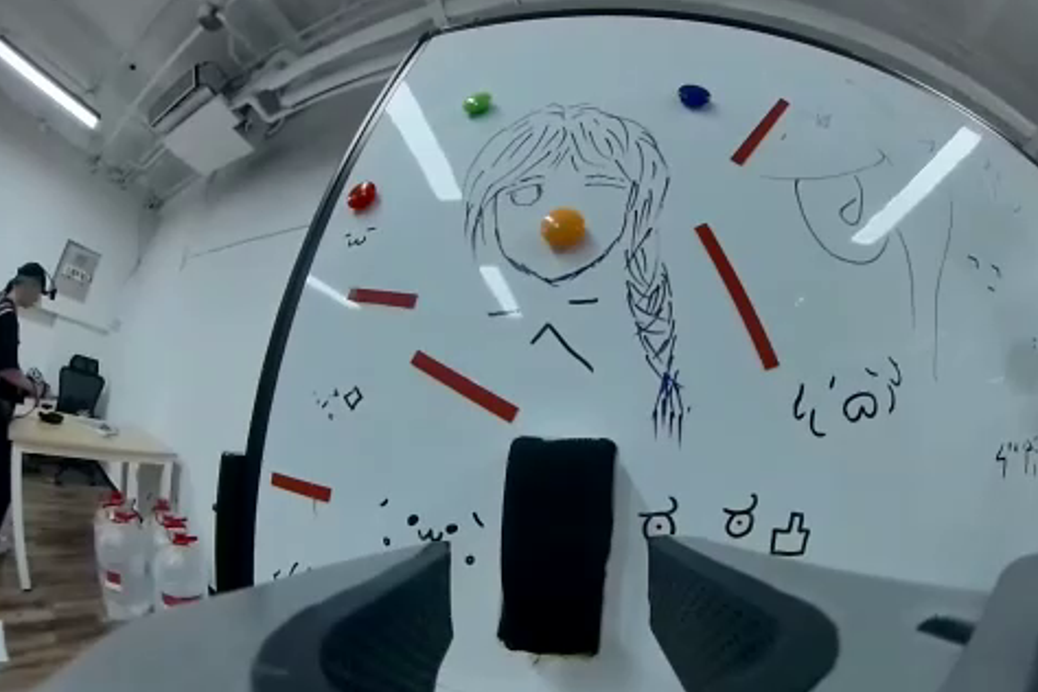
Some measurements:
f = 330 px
For a 12 cm opening, is the eraser narrow enough?
Yes
What's the camera's distance to the eraser? Answer in a sentence.
The depth is 14.6 cm.
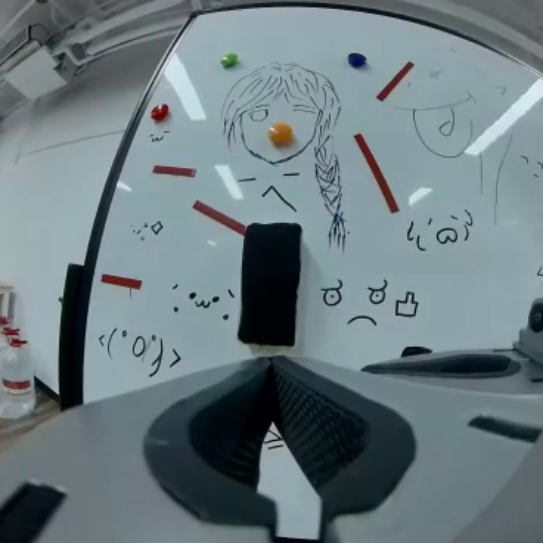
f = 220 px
What's the camera's distance to the eraser? Answer in a sentence.
The depth is 19.5 cm.
